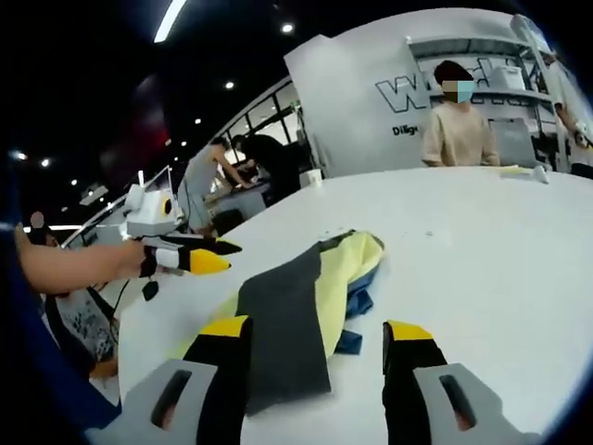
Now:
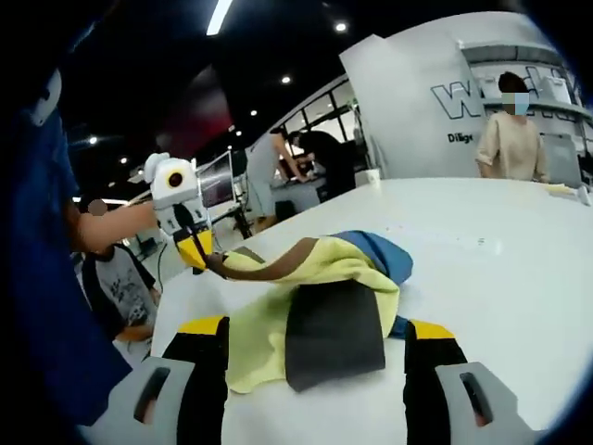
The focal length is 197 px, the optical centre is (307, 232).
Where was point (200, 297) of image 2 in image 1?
[153, 323]
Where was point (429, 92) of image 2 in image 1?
[374, 88]
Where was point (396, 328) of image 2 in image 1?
[341, 343]
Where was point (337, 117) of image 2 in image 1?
[281, 119]
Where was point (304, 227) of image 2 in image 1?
[247, 237]
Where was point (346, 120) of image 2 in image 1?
[289, 121]
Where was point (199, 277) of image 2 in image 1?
[151, 303]
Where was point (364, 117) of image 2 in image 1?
[307, 117]
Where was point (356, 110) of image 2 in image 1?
[299, 111]
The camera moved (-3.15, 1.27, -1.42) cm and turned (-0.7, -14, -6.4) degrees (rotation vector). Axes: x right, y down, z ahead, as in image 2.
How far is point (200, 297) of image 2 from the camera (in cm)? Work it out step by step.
In image 1: (153, 323)
Lens distortion: too large to triangulate
Depth ~ 40.5 cm
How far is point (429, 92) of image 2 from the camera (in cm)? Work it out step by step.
In image 1: (374, 88)
Lens distortion: too large to triangulate
Depth ~ 161.6 cm
